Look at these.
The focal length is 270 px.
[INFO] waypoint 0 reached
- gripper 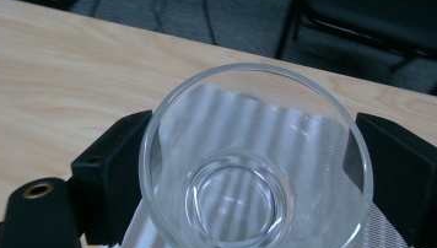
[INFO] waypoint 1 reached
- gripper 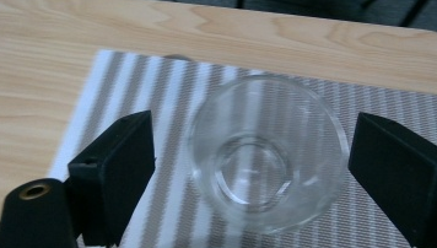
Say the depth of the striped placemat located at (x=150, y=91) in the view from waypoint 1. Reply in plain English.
Along the camera's viewing axis, the striped placemat located at (x=150, y=91) in the view from waypoint 1 is 22.6 cm out.
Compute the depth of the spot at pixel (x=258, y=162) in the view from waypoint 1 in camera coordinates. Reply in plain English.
The scene depth at the spot at pixel (x=258, y=162) in the view from waypoint 1 is 19.8 cm.
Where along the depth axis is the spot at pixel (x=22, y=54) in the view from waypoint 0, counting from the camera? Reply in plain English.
The scene depth at the spot at pixel (x=22, y=54) in the view from waypoint 0 is 31.5 cm.
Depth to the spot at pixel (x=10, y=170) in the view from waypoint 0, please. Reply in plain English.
Judging by eye, the spot at pixel (x=10, y=170) in the view from waypoint 0 is 24.7 cm from the camera.
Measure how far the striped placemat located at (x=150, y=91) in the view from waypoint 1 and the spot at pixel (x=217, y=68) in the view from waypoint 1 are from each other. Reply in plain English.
The spot at pixel (x=217, y=68) in the view from waypoint 1 lies at a distance from the striped placemat located at (x=150, y=91) in the view from waypoint 1 of about 6.1 cm.
